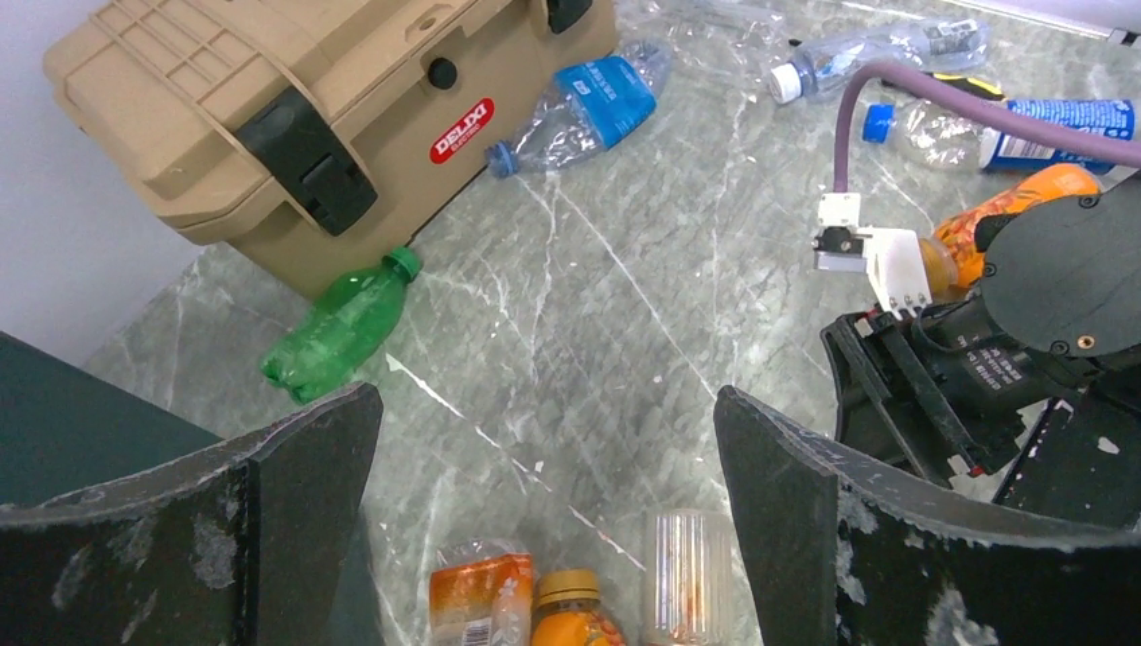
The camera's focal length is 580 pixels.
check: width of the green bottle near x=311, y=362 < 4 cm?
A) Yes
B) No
B
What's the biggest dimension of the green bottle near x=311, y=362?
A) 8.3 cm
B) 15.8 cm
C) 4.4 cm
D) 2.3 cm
B
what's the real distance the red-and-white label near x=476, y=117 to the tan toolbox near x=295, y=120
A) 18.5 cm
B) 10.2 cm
A
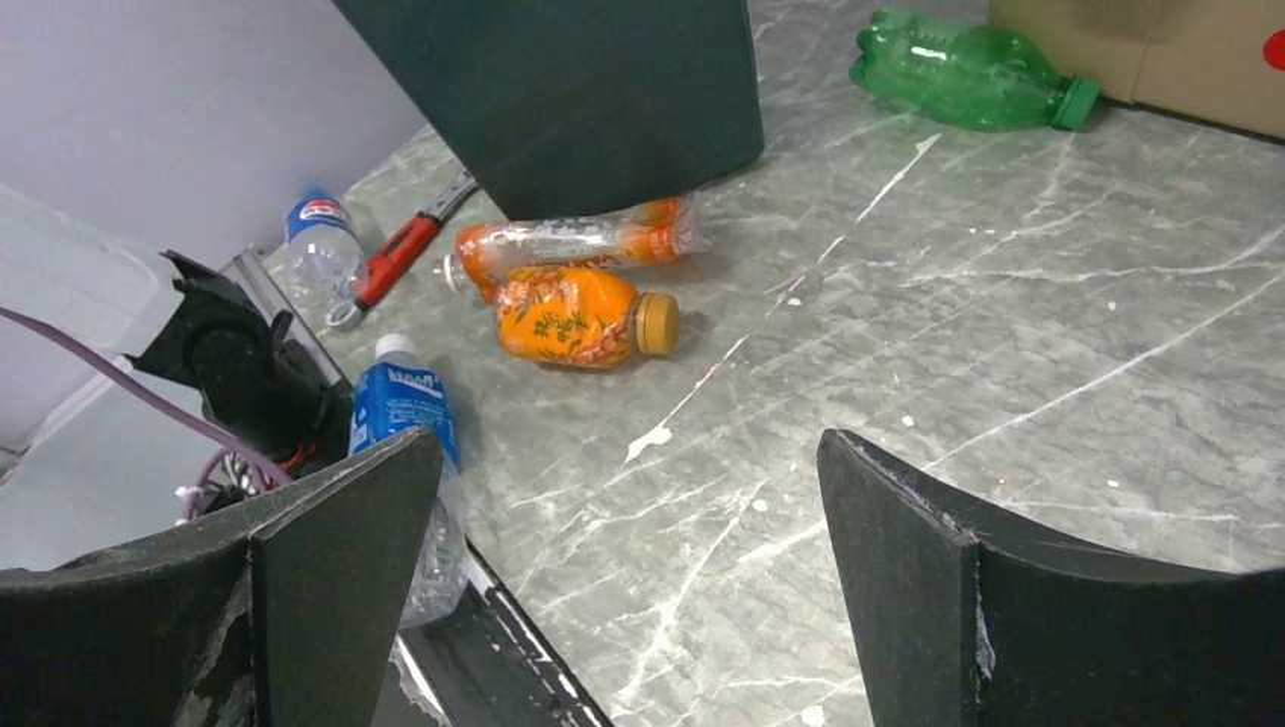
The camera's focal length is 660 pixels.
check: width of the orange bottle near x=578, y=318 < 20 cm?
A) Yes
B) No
A
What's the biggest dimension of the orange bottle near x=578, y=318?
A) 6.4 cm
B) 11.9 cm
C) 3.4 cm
B
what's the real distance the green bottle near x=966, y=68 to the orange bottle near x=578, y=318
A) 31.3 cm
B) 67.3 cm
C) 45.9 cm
A
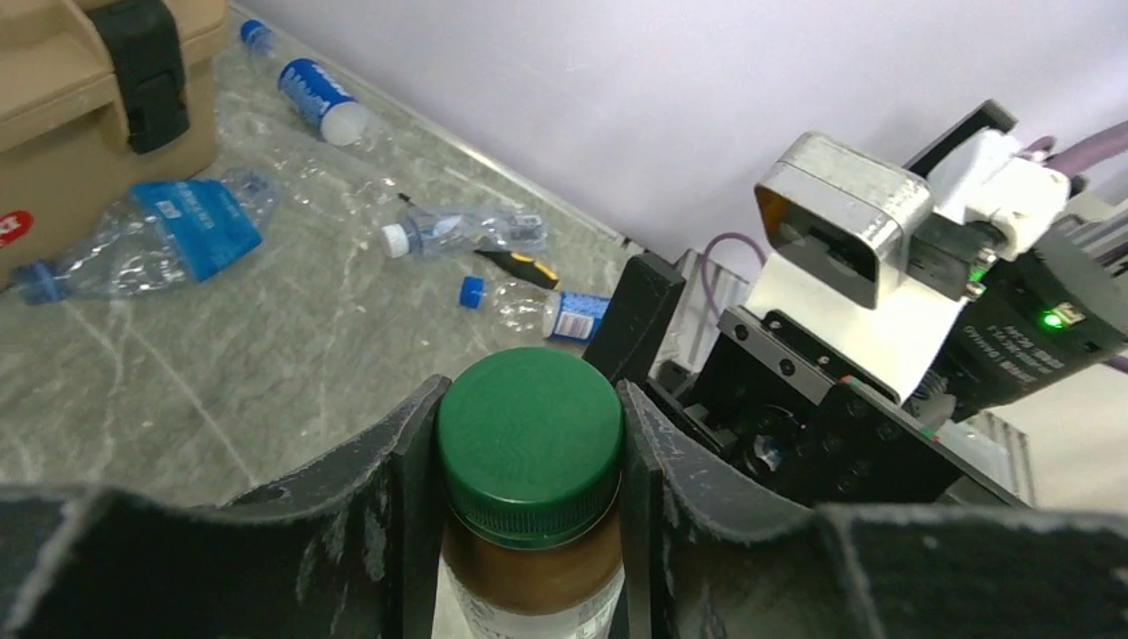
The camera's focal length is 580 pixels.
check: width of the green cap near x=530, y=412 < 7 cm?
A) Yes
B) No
A
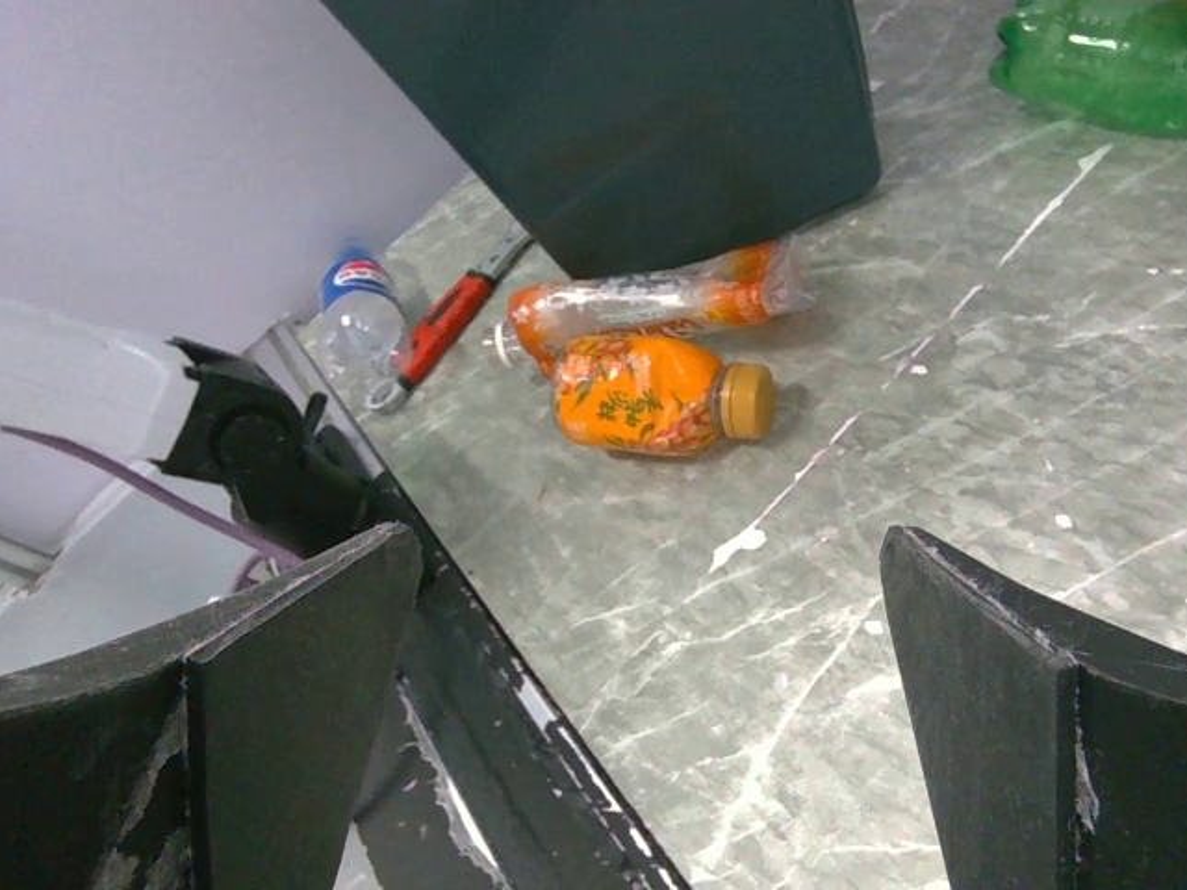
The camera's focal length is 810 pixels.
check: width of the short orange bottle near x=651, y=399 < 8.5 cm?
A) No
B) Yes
B
